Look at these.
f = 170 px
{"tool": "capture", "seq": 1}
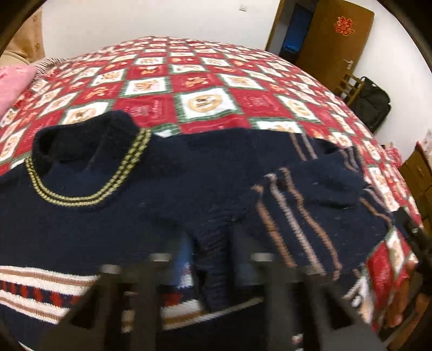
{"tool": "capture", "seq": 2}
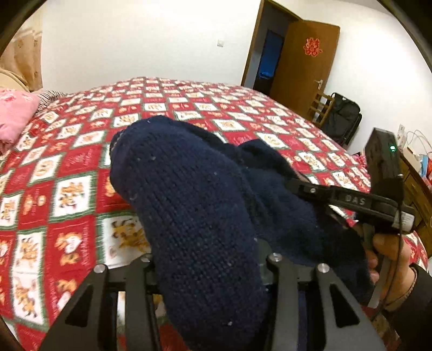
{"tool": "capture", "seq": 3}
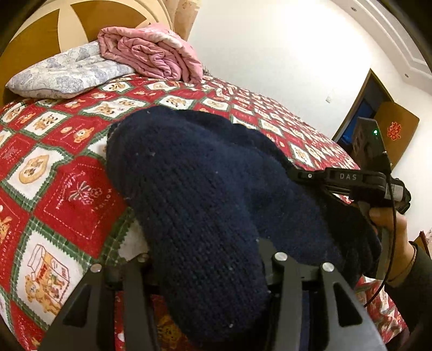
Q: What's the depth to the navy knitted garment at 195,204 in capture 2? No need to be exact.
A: 8 centimetres
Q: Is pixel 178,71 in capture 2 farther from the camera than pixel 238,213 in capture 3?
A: yes
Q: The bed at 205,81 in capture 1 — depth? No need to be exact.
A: 26 centimetres
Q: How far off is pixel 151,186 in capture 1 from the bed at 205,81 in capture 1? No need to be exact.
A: 24 centimetres
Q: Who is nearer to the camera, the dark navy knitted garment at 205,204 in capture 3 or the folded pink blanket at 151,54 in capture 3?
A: the dark navy knitted garment
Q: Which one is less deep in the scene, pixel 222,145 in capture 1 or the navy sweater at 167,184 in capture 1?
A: the navy sweater at 167,184 in capture 1
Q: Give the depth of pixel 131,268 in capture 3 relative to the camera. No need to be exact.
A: 7 centimetres
